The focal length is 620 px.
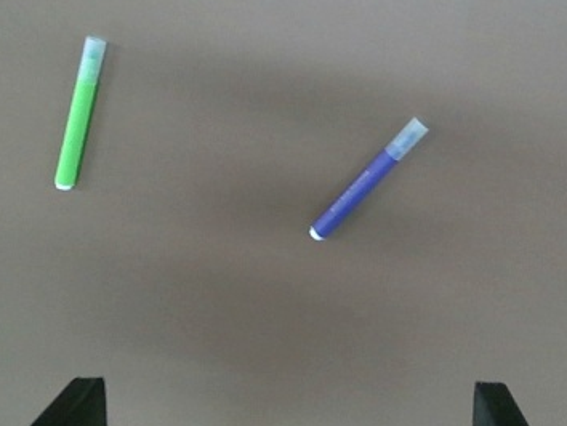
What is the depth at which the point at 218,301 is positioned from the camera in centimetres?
50.2

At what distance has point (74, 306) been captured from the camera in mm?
513

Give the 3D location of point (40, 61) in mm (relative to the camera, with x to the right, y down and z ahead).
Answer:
(-169, -106, 439)

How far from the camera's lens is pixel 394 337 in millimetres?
499

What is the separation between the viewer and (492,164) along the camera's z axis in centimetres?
43.9

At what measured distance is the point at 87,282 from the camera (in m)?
0.505

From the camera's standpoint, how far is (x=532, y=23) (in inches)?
15.72

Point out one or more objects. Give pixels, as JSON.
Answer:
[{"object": "green pen", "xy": [79, 112]}]

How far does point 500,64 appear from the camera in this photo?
41.2 cm

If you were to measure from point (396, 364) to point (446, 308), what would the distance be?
63 millimetres

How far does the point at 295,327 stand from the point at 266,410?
8.3 centimetres

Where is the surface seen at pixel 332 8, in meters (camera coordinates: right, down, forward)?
(0.033, -0.138, 0.410)

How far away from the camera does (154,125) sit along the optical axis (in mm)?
451

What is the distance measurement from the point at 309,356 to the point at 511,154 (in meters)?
0.226

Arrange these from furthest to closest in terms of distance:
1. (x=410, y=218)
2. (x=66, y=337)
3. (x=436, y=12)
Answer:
(x=66, y=337) > (x=410, y=218) > (x=436, y=12)

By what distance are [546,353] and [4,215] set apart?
1.431ft

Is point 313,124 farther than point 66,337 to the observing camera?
No

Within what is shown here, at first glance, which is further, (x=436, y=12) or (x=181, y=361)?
(x=181, y=361)
